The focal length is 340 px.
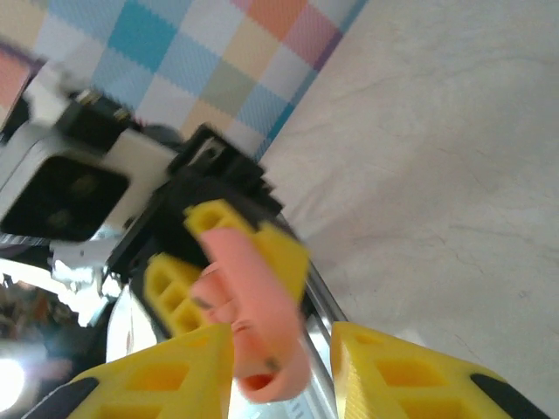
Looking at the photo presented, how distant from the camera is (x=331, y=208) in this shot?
1.703 feet

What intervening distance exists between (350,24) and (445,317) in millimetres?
600

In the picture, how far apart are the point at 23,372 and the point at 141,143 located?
1.33m

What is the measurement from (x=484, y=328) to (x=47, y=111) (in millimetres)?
366

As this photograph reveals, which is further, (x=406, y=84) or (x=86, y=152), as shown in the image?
(x=406, y=84)

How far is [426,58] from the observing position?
46.8 cm

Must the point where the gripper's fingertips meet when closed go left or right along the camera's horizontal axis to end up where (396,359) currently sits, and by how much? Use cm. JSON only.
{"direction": "right", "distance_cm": 2.3}

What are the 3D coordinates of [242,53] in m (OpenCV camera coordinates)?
(-0.063, -0.299, 0.651)

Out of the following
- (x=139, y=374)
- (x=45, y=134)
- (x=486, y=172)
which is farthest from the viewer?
(x=486, y=172)

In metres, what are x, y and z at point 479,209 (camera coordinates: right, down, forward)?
(0.210, -0.002, 0.350)

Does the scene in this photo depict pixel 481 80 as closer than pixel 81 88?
No

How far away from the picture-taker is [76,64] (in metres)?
0.57

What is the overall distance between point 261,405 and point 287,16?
2.194 ft

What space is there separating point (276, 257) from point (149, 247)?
6.7 centimetres

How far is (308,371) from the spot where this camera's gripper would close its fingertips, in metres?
0.04

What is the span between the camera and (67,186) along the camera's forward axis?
0.13 m

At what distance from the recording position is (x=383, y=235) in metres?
0.43

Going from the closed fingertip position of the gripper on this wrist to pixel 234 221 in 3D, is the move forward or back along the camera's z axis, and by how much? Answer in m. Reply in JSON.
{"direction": "forward", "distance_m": 0.054}

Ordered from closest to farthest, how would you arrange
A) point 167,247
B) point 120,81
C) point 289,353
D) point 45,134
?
point 289,353 < point 45,134 < point 167,247 < point 120,81

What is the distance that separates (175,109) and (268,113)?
0.19 meters

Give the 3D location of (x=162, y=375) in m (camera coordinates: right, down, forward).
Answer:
(-0.024, 0.035, 0.071)

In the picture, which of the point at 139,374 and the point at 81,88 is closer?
the point at 139,374

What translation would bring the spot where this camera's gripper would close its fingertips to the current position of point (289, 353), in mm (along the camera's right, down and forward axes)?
(3, 8, 10)

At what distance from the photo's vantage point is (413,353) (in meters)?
0.07

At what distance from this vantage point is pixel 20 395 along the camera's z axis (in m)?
1.11

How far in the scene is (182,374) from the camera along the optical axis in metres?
0.07

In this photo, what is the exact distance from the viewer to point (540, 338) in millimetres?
280
